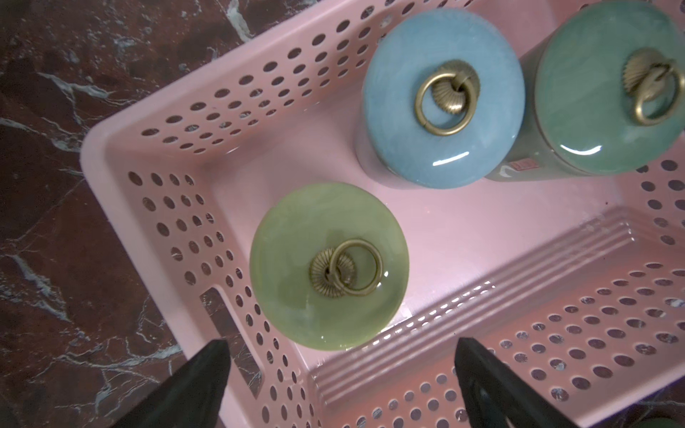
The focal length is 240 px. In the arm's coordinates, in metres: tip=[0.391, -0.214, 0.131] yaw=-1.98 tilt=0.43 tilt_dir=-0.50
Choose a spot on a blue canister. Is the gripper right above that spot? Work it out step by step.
Blue canister: at (443, 82)
Going straight down, the gripper lands at: (340, 323)
Error right in the picture ≈ 0.045 m
Error up in the picture ≈ 0.103 m
Picture right, in the arm's axes = (cos(yaw), sin(yaw)) = (cos(-1.98), sin(-1.98)) = (-0.398, -0.917)
Picture up, in the arm's axes = (-sin(yaw), cos(yaw)) = (0.917, -0.398)
Move = error right × picture right + error up × picture up = 0.045 × (-0.398, -0.917) + 0.103 × (0.917, -0.398) = (0.077, -0.082) m
Goal = tip + move = (0.391, -0.214) + (0.077, -0.082) = (0.468, -0.296) m
Length of the move = √(0.077² + (-0.082)²) = 0.112 m
Lined up (within 0.02 m)? 0.112 ≥ 0.02, so no
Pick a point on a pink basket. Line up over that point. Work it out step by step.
Pink basket: at (548, 266)
Going straight down, the gripper lands at: (340, 323)
Error right in the picture ≈ 0.188 m
Error up in the picture ≈ 0.001 m
Picture right, in the arm's axes = (cos(yaw), sin(yaw)) = (cos(-1.98), sin(-1.98)) = (-0.398, -0.917)
Picture up, in the arm's axes = (-sin(yaw), cos(yaw)) = (0.917, -0.398)
Move = error right × picture right + error up × picture up = 0.188 × (-0.398, -0.917) + 0.001 × (0.917, -0.398) = (-0.074, -0.173) m
Goal = tip + move = (0.391, -0.214) + (-0.074, -0.173) = (0.317, -0.387) m
Length of the move = √((-0.074)² + (-0.173)²) = 0.188 m
Lined up before moving (within 0.02 m)? 0.188 ≥ 0.02, so no
